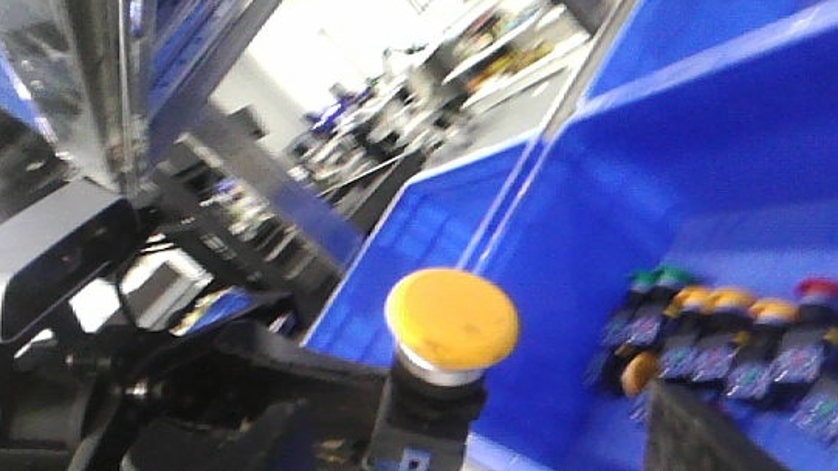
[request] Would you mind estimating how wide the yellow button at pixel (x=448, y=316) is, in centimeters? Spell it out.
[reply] four centimetres
